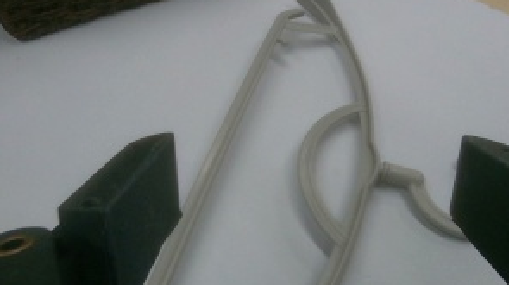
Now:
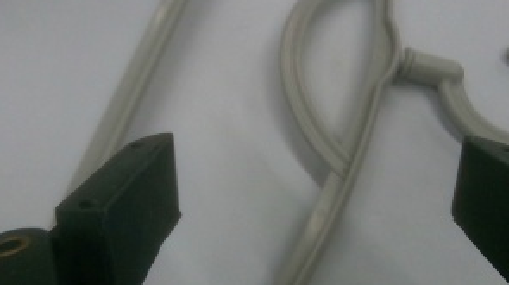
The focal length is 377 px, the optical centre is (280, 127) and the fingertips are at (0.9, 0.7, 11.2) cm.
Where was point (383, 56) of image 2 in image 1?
[368, 166]
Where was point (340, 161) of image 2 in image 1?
[341, 237]
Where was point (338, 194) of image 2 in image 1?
[340, 260]
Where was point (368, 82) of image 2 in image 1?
[358, 186]
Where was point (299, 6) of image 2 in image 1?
[311, 131]
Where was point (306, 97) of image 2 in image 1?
[316, 195]
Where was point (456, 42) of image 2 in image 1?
[420, 157]
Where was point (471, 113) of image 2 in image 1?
[433, 207]
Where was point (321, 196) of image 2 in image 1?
[328, 262]
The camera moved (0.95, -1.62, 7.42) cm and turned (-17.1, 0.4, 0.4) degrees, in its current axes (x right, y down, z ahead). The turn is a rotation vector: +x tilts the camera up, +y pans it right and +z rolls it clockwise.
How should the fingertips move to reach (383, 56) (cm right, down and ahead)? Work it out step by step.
In image 1: (368, 166)
Lens distortion: small
With the camera's turn undone = (368, 166) rotated by (17.1, -0.4, -0.4) degrees = (366, 52)
Shift in x = 366 - 383 = -17 px
Pixels from centre = 366 - 280 = 86 px
Depth = (focal length * move right - pixels from centre * move ahead) / shift = (377 * 0.95 - 86 * 7.42) / (-17) = (358.15 - 638.12) / (-17) = -279.97 / (-17) = 16.5 cm
Right of the camera = (x - centre x) * depth / focal length = (383 - 280) * 16.5 / 377 = 4.5 cm
Down from the camera = (y - centre y) * depth / focal length = (56 - 127) * 16.5 / 377 = -3.1 cm
From the fingertips = (right, down, depth) - fingertips = (4.5, -3.1, 16.5) - (0.9, 0.7, 11.2) = (3.6, -3.8, 5.3) cm
Between the fingers? no
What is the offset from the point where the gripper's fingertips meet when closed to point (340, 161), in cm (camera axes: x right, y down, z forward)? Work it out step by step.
In image 1: (341, 237)
Lens distortion: small
With the camera's turn undone = (341, 237) rotated by (17.1, -0.4, -0.4) degrees = (336, 121)
Shift in y = 121 - 161 = -40 px
Pixels from centre = 121 - 127 = -6 px
Depth = (focal length * move down - pixels from centre * move ahead) / shift = (377 * (-1.62) - (-6) * 7.42) / (-40) = (-610.74 - (-44.52)) / (-40) = -566.22 / (-40) = 14.2 cm
Right of the camera = (x - centre x) * depth / focal length = (340 - 280) * 14.2 / 377 = 2.3 cm
Down from the camera = (y - centre y) * depth / focal length = (161 - 127) * 14.2 / 377 = 1.3 cm
From the fingertips = (right, down, depth) - fingertips = (2.3, 1.3, 14.2) - (0.9, 0.7, 11.2) = (1.4, 0.6, 3.0) cm
Between the fingers? no
